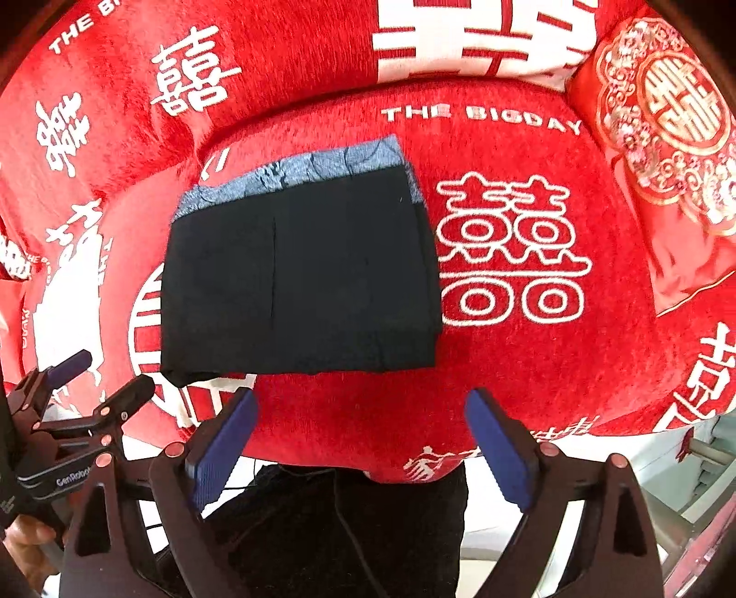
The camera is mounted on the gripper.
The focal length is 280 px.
Q: how far away is the point at (x=466, y=123) from the camera in this shot
Roughly is fine. Reply in plain English.
A: It's roughly 29 cm from the lens.
Q: How far does the point at (x=181, y=335) lie from the point of view of this shot? Roughly is fine. Reply in plain English.
A: The point at (x=181, y=335) sits about 24 cm away.
Q: How far back from the lens is the point at (x=327, y=392)? Roughly is fine. Reply in plain English.
A: Roughly 28 cm from the viewpoint.
Q: In this picture, how far from the camera is the point at (x=585, y=377)? Roughly is fine. Reply in plain English.
A: The point at (x=585, y=377) sits about 23 cm away.
Q: In this picture, how far from the camera is the point at (x=194, y=99)? Roughly is fine. Reply in plain English.
A: I'd say 27 cm.
Q: Does the point at (x=579, y=413) sit beyond the 39 cm mark from the camera?
A: Nope.
Q: Work out how far the point at (x=246, y=313) is from the camera's viewpoint. Roughly is fine. Reply in plain English.
A: Roughly 23 cm.
